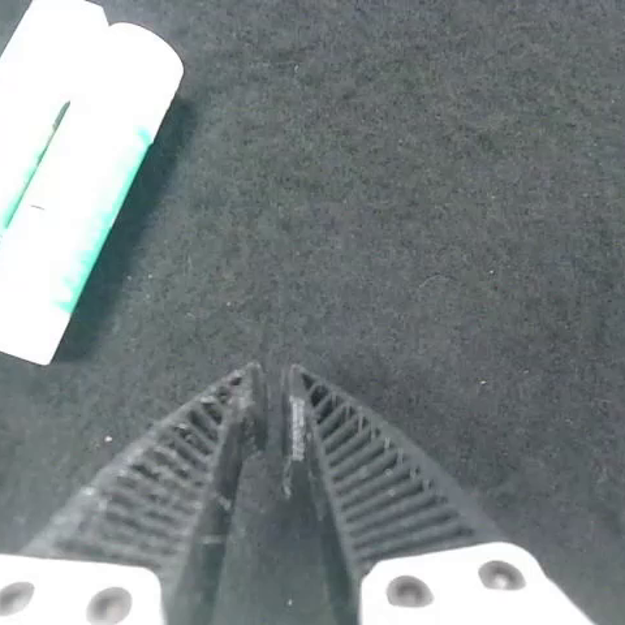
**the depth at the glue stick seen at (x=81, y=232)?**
13.4 cm

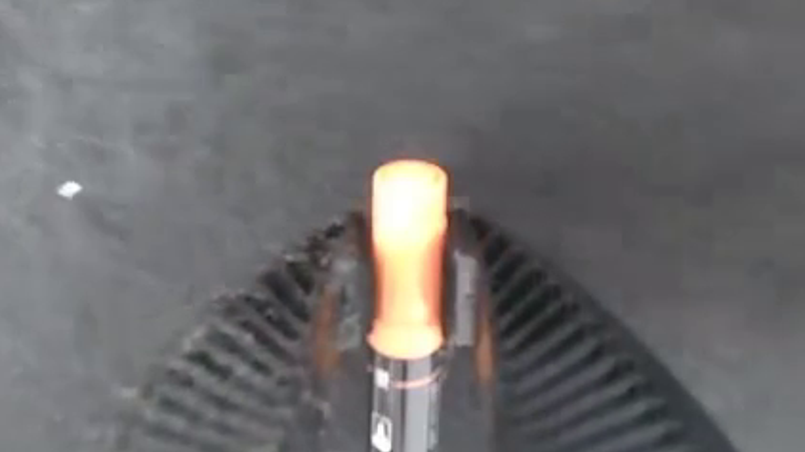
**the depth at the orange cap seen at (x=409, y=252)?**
12.4 cm

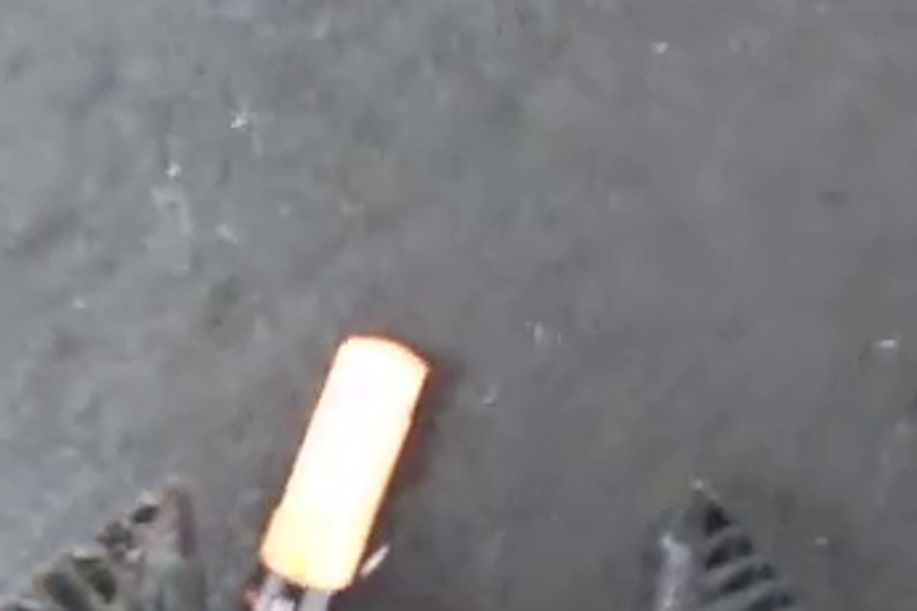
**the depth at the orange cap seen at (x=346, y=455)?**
13.4 cm

